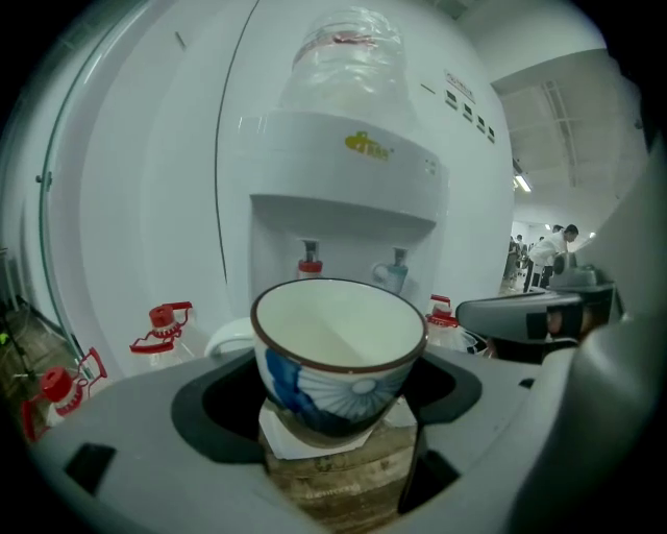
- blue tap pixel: (393, 271)
